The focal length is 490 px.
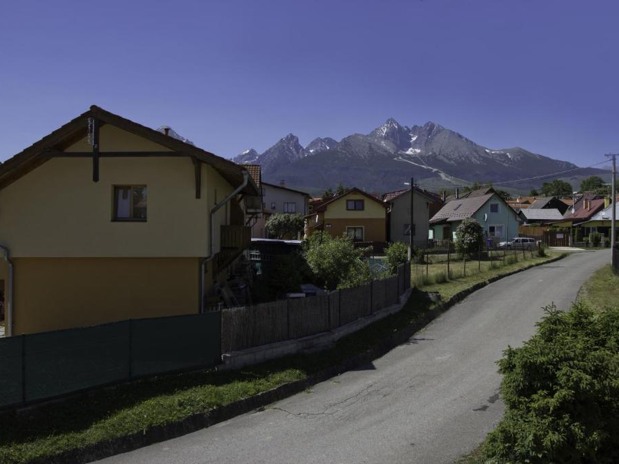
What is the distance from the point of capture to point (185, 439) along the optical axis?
8.99 m

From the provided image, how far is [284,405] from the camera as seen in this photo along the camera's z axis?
1067cm

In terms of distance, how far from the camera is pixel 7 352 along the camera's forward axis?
351 inches

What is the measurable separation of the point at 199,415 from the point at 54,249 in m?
7.17

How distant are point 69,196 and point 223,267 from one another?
225 inches

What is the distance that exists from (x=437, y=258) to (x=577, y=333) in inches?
1277

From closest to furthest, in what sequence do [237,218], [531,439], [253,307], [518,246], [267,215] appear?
1. [531,439]
2. [253,307]
3. [237,218]
4. [518,246]
5. [267,215]

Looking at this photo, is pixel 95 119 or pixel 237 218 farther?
pixel 237 218

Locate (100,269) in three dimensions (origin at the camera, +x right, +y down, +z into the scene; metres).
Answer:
(-5.93, 1.08, 13.92)

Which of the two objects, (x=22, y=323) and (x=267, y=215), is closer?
(x=22, y=323)

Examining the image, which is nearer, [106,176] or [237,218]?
[106,176]

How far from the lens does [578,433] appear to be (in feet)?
19.6

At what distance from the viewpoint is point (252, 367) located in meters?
12.2

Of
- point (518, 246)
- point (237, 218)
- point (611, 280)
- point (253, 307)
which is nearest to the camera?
point (253, 307)

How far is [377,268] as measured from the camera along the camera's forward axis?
83.0 feet

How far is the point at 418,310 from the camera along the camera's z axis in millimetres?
19982

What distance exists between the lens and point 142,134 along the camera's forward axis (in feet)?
43.2

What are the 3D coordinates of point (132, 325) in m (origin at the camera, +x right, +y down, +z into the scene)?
(-3.85, 2.02, 10.65)

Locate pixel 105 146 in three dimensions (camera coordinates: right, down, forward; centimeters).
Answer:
(-570, -239, 1369)

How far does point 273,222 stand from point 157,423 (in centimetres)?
4739

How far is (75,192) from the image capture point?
13.8m

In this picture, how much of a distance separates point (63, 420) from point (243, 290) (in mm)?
11642

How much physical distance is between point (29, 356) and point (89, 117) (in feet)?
21.7
